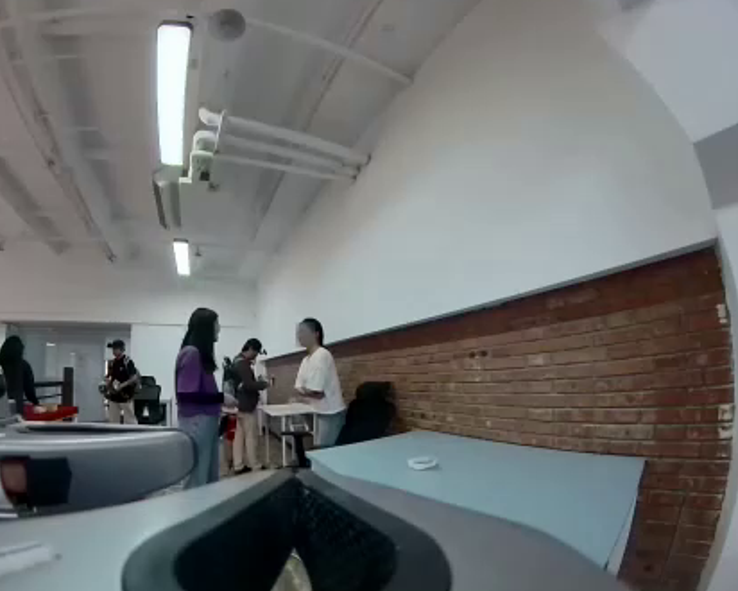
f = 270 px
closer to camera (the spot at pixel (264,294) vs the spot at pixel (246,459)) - the spot at pixel (246,459)
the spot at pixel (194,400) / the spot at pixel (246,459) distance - 1.97 meters
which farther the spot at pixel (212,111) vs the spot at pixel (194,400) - the spot at pixel (212,111)
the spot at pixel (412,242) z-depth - 1.68 meters
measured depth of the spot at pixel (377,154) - 2.04 meters
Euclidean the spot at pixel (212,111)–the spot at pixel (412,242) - 1.56 meters
